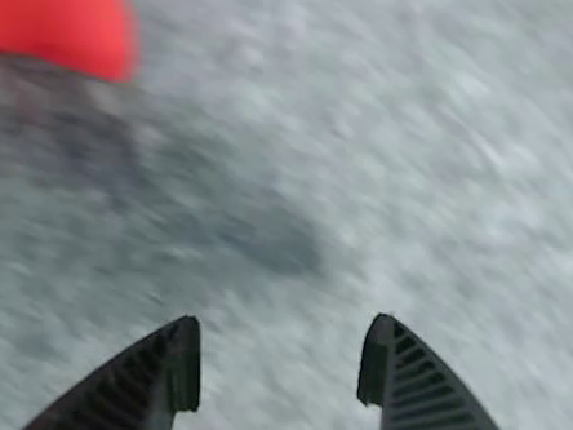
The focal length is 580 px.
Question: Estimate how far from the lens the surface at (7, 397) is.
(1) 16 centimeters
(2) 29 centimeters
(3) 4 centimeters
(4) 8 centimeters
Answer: 1

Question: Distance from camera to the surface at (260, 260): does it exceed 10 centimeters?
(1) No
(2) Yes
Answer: 2

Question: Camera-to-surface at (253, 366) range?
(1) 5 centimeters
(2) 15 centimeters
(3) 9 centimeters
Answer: 2

